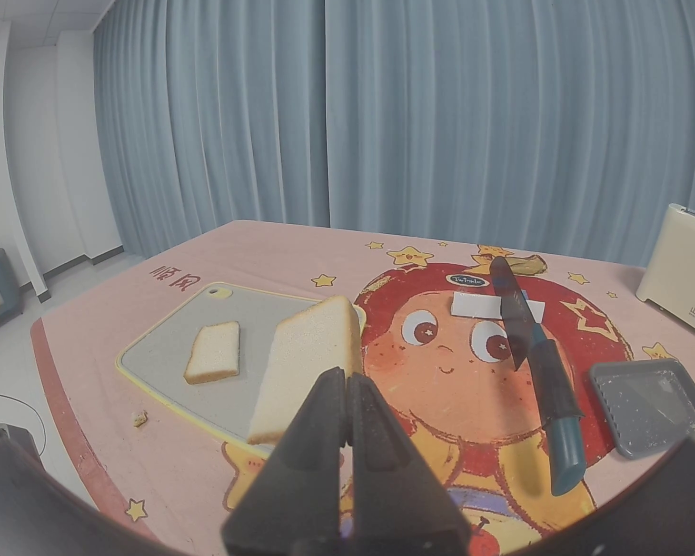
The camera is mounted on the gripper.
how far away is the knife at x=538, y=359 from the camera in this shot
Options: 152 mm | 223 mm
152 mm
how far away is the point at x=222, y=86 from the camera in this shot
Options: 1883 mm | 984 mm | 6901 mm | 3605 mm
984 mm
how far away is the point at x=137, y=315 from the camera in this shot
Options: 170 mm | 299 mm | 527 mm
299 mm
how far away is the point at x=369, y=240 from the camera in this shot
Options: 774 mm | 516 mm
516 mm
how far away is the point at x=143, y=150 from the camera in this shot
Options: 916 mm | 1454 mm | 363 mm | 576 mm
1454 mm
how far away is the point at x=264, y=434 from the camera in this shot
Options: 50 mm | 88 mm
88 mm
